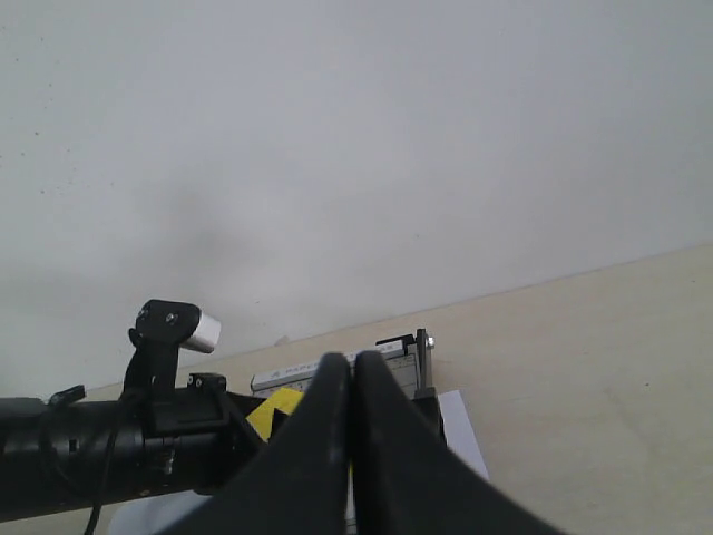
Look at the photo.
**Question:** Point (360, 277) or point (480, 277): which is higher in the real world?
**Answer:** Point (360, 277) is higher.

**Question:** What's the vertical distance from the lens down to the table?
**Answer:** It's 32.7 cm up.

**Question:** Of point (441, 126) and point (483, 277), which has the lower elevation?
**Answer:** Point (483, 277) is lower.

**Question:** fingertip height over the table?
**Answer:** I'd estimate 26.0 cm.

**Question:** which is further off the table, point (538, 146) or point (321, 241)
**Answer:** It's point (538, 146).

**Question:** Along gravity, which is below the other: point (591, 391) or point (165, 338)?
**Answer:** It's point (591, 391).

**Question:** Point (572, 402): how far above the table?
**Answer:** Its height is 0.0 cm.

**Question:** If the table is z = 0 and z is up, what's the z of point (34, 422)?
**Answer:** It's 19.8 cm up.

